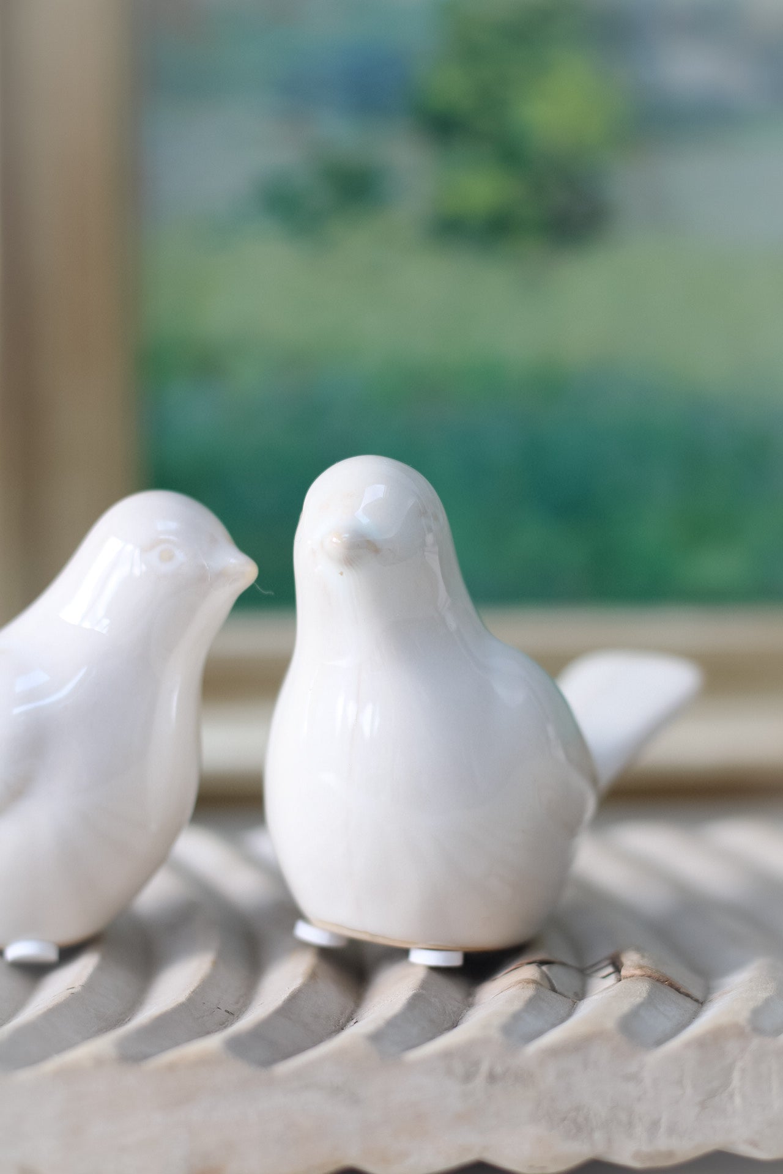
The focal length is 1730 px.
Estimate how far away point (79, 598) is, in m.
0.333
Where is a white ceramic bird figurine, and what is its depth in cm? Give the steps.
Location: (431, 735)
Endpoints: (364, 457), (484, 946)
Apparent size = sqrt((484 - 364)^2 + (946 - 457)^2) = 504 px
Real size ≈ 9.3 cm
Distance = focal length * real size / apparent size = 1730 * 9.3 / 504 = 31.9 cm
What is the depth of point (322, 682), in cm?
32.4
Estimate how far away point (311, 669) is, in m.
0.327
